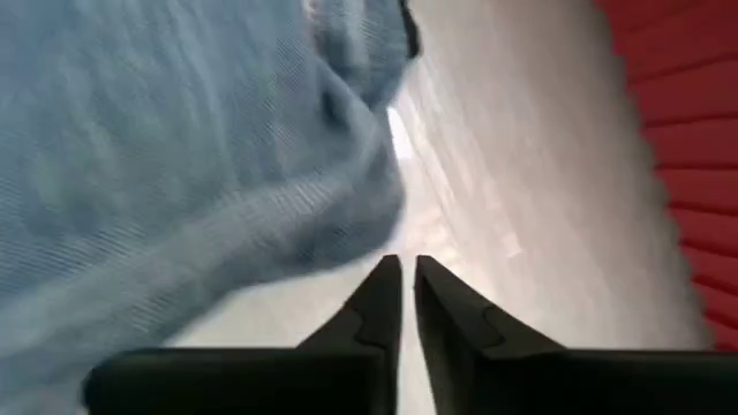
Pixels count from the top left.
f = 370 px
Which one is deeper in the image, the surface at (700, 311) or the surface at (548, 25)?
surface at (700, 311)

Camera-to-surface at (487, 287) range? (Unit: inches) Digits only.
11.5

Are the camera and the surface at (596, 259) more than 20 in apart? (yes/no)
no

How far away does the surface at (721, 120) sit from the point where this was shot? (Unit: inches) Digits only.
8.7

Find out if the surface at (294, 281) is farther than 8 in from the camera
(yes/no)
yes

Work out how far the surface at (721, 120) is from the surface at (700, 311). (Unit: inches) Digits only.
7.5

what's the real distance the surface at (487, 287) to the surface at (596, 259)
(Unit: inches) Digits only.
3.8

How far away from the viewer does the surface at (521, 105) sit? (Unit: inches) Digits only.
10.9

